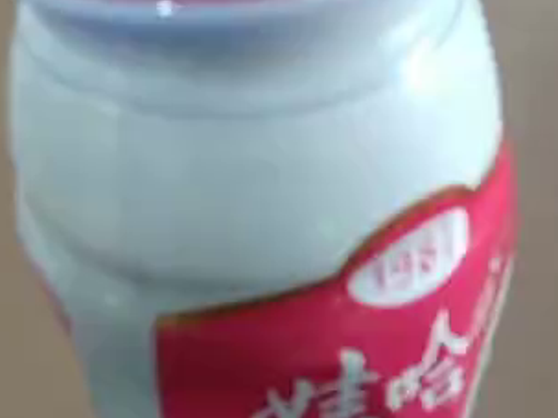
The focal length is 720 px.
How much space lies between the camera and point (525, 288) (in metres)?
0.237

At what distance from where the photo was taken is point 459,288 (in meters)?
0.066

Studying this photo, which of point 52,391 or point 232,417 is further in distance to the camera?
point 52,391

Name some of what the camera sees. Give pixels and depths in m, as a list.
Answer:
- drink bottle (266, 232): 0.058 m

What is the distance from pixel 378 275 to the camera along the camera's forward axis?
6.1cm

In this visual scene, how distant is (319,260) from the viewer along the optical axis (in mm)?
59

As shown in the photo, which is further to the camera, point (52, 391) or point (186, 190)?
point (52, 391)

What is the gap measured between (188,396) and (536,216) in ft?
0.702

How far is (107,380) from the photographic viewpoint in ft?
0.239

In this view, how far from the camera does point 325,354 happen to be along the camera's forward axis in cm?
6.4

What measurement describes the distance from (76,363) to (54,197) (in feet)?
0.617

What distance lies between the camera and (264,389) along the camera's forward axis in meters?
0.067

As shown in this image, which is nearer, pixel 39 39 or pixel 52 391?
pixel 39 39

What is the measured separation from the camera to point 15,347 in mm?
245

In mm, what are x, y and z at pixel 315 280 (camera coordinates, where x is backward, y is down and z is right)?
(-60, 6, 3)

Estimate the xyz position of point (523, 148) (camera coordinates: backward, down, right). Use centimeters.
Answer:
(-28.1, -2.5, 9.9)

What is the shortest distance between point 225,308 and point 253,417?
0.015 meters

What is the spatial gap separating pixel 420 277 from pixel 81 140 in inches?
1.21
